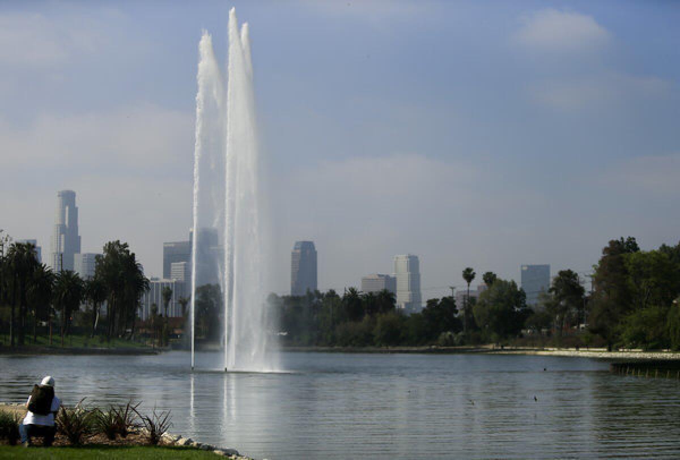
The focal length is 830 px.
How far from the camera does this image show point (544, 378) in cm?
6431

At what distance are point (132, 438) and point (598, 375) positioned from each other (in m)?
53.2

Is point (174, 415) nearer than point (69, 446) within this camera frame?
No

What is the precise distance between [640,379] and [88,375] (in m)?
40.0

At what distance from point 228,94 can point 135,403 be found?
2780cm

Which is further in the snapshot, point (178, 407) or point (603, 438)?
point (178, 407)

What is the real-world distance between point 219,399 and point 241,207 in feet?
71.3

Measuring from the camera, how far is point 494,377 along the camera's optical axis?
67.5 metres

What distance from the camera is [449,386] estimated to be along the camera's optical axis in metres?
53.4

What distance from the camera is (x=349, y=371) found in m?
76.6

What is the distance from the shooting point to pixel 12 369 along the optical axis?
6662 cm

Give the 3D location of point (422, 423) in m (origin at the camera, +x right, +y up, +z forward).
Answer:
(2.93, -6.88, 29.61)

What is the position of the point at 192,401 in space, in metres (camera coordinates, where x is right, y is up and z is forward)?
(-6.65, -7.77, 37.66)

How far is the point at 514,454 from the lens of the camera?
71.5 ft

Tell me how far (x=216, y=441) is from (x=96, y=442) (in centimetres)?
468

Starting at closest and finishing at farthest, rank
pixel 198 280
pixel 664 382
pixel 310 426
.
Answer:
pixel 310 426
pixel 664 382
pixel 198 280

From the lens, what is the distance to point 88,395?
134 feet

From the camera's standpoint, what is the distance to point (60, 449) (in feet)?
58.8

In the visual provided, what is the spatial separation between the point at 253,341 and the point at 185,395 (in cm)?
2054

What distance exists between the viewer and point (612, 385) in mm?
52594

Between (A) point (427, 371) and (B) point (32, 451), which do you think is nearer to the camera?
(B) point (32, 451)

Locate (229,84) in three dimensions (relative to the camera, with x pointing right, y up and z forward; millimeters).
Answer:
(-7745, 10202, 58250)

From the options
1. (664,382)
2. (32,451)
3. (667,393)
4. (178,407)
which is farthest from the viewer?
(664,382)
